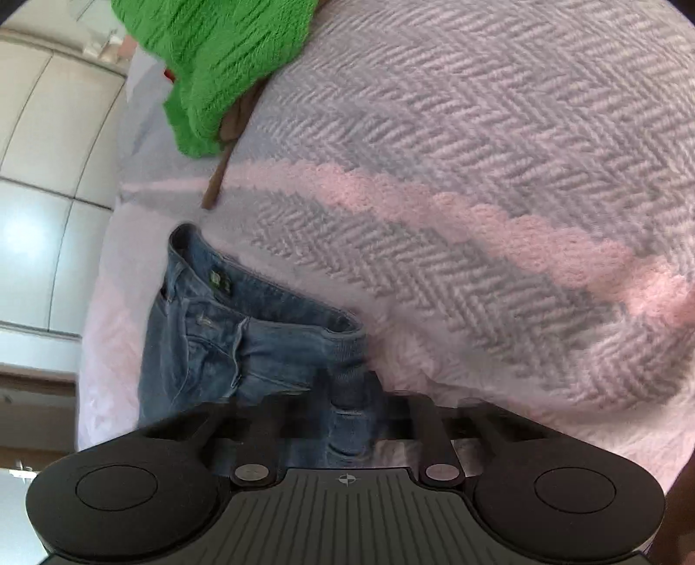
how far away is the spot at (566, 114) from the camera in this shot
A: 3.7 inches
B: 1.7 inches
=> A
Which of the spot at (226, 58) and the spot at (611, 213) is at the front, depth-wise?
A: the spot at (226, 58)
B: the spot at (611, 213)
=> B
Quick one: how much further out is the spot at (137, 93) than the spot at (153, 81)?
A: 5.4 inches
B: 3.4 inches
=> B
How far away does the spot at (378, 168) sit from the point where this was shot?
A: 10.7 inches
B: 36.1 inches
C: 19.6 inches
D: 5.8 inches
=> D
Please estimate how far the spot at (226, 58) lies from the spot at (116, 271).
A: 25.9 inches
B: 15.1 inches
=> A
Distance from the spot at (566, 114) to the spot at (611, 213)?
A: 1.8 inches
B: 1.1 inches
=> A
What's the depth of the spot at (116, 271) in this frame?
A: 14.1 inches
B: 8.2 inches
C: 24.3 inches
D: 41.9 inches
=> C
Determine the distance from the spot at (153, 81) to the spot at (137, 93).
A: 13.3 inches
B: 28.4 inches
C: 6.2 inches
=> C
